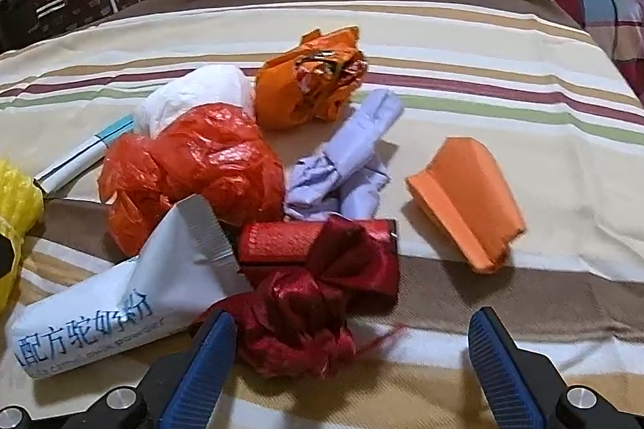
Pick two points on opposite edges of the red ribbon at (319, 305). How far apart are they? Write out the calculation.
True size ≈ 5.6 cm
Endpoints: (245, 361), (393, 250)
Size in pixels = sqrt((393 - 245)^2 + (361 - 250)^2) = 185 px
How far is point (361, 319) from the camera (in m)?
0.135
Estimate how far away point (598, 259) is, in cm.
14.1
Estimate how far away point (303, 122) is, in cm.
20.0
